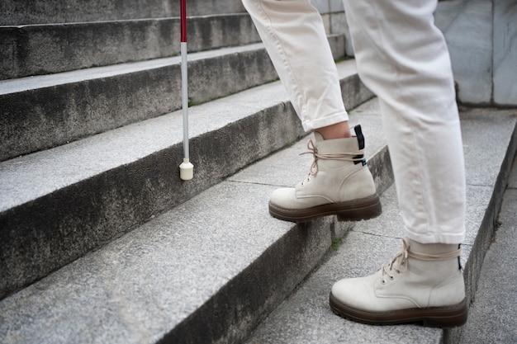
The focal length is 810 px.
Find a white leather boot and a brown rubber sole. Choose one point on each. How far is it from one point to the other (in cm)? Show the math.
White leather boot: at (407, 289), depth ≈ 161.4 cm
Brown rubber sole: at (405, 314), depth ≈ 162.2 cm
Gap in the image plane ≈ 5.2 cm
Depth gap = 162.2 - 161.4 = 0.8 cm
Total distance = √(gap in the image plane² + depth gap²) = √(5.2² + 0.8²) = 5.3 cm
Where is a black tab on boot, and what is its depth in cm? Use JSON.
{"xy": [361, 144], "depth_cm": 179.1}
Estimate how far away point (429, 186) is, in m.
1.506
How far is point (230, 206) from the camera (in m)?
1.944
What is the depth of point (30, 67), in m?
2.276
